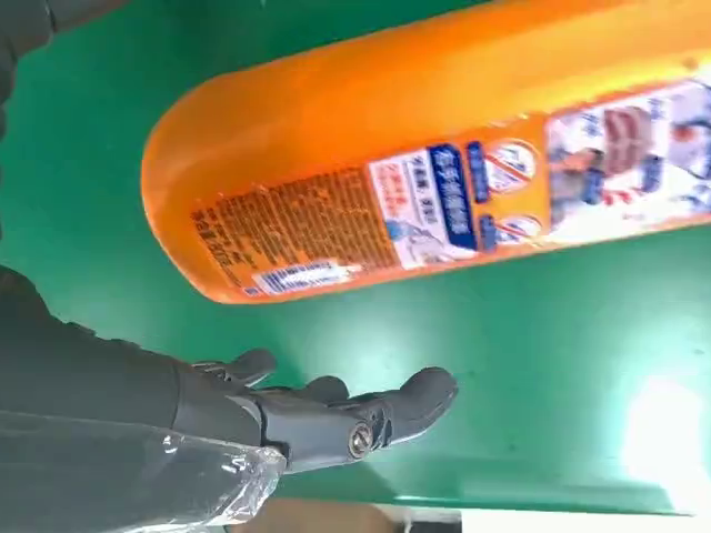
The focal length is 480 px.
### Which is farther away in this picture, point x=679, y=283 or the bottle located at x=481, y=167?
Point x=679, y=283.

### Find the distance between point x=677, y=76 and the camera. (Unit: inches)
5 in from the camera.

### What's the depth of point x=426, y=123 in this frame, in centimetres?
Depth: 14 cm.

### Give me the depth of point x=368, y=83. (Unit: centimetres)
Approximately 14 cm.

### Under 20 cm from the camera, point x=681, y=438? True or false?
false

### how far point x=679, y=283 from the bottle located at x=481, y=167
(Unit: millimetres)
Best guess: 192 mm.

